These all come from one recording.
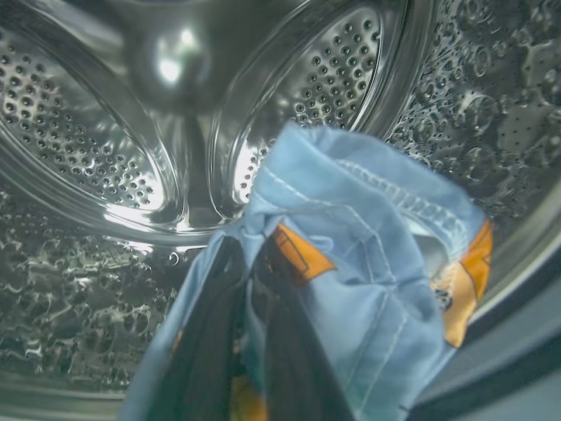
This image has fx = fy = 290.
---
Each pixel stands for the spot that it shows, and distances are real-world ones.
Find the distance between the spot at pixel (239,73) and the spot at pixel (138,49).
10.1 cm
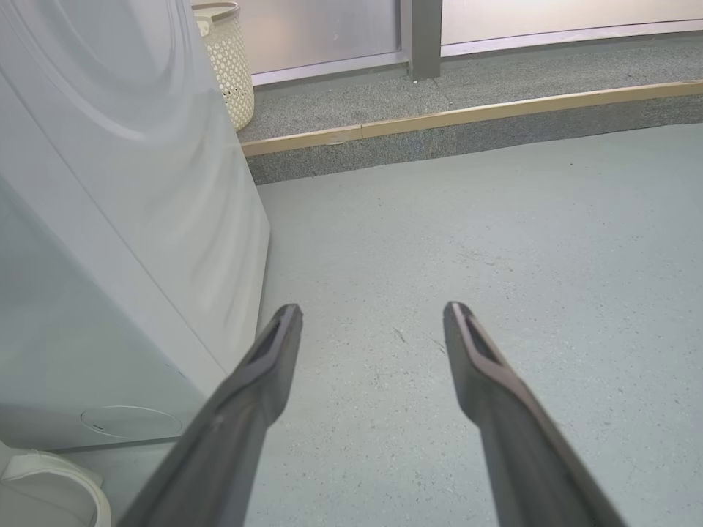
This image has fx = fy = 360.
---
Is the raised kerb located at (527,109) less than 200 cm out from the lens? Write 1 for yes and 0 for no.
1
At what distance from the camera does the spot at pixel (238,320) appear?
57.8 cm
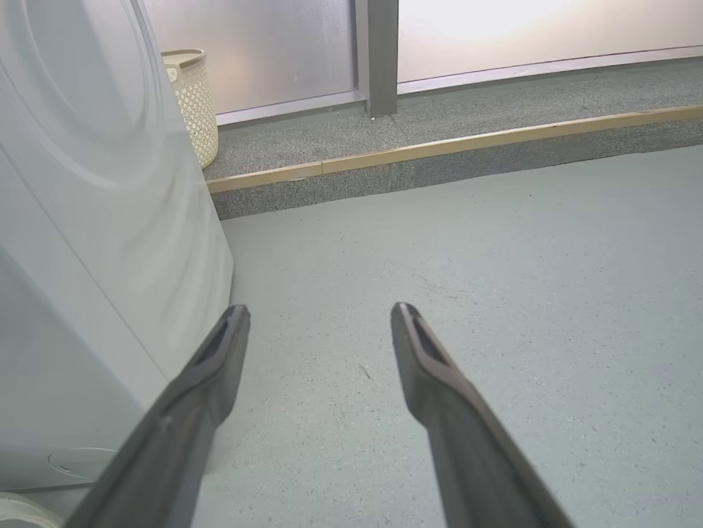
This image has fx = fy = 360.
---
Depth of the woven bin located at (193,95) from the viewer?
82.2 cm
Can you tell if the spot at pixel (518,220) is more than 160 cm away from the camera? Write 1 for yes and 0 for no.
0
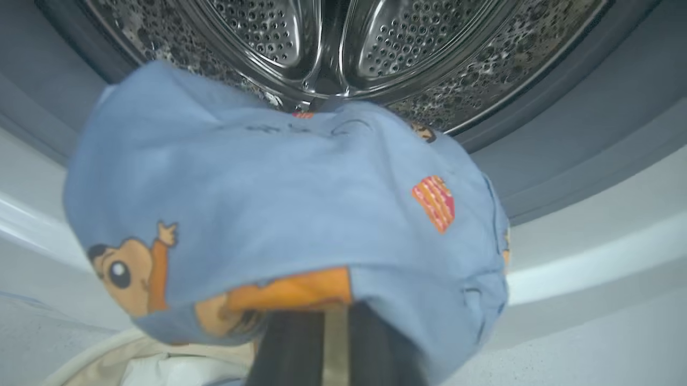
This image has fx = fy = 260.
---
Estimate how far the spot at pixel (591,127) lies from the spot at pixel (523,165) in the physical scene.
3.2 cm
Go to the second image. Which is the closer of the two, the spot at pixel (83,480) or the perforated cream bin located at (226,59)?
the spot at pixel (83,480)
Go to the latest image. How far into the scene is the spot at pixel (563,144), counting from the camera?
11.8 cm
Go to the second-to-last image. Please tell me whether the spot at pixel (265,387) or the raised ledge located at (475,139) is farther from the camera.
the raised ledge located at (475,139)
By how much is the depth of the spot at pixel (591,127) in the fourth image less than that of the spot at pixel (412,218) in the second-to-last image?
82.9 cm
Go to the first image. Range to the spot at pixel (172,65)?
27.1 cm
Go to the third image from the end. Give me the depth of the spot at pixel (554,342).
56.9 cm
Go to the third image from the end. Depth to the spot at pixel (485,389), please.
8.4 cm
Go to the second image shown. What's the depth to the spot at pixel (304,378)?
58.3 cm
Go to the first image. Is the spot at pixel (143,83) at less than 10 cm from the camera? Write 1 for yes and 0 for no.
0
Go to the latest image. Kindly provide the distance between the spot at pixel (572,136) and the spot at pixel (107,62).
27.9 cm
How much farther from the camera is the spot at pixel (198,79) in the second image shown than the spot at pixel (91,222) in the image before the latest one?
21.8 cm
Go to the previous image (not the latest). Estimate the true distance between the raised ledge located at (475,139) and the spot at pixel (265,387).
81.4 cm
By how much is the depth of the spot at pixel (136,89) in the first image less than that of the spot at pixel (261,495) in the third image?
19.1 cm
